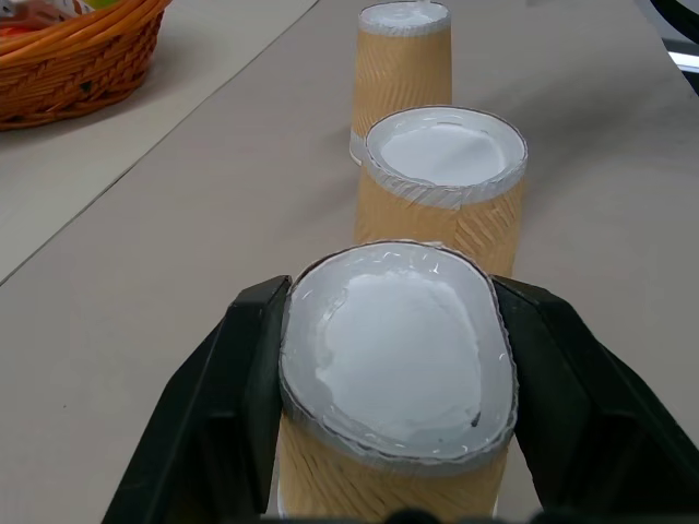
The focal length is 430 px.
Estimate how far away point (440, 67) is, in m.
0.232
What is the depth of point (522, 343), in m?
0.081
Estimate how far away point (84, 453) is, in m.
0.147
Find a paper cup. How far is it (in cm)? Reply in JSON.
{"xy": [397, 368], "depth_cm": 7.8}
